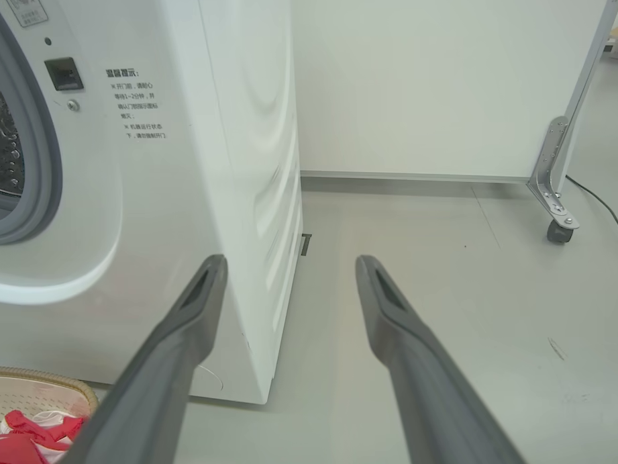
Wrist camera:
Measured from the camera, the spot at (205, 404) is 49 centimeters away.
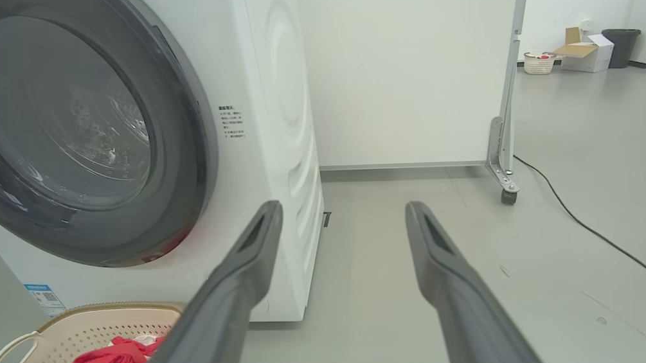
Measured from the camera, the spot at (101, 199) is 55 centimeters away.
